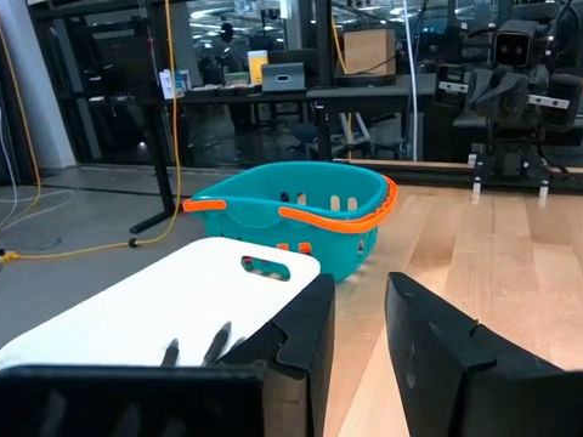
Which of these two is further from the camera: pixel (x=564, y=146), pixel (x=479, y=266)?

Pixel (x=564, y=146)

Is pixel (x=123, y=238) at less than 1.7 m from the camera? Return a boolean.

False

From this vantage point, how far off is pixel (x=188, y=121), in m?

Around 3.95 m

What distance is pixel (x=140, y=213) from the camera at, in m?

Around 3.09 m

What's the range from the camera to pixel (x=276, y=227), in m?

Around 0.41 m

